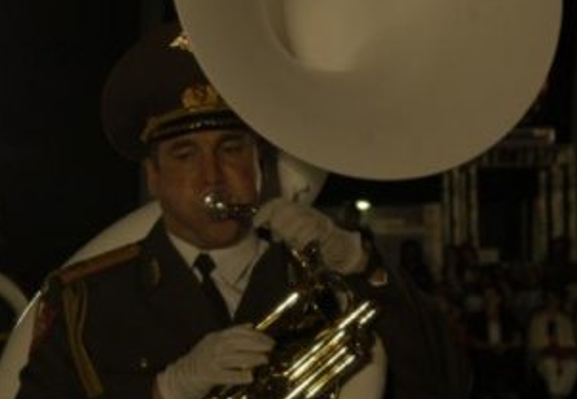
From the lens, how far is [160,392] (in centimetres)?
309

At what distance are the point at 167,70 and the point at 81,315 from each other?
38cm

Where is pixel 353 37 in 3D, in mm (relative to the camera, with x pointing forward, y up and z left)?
(3169, 230, -92)

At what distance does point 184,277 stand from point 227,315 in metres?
0.09

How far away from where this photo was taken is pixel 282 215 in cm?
301

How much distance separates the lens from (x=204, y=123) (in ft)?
10.4

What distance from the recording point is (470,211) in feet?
51.7

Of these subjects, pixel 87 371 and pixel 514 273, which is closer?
pixel 87 371

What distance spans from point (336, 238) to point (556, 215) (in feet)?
43.1

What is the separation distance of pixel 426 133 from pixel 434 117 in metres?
0.03

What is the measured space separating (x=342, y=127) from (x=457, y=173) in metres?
12.5

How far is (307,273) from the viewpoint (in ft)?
10.1

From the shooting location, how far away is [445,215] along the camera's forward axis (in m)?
15.7

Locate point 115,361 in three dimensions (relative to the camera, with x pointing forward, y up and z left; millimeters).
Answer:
(3279, -239, 254)

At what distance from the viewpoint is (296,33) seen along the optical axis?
315cm

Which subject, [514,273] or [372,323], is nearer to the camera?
[372,323]

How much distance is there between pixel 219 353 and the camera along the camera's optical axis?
118 inches

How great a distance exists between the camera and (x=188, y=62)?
3250 millimetres

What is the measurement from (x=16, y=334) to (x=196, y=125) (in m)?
0.47

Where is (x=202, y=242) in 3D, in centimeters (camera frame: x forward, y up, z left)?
(327, -6, 13)
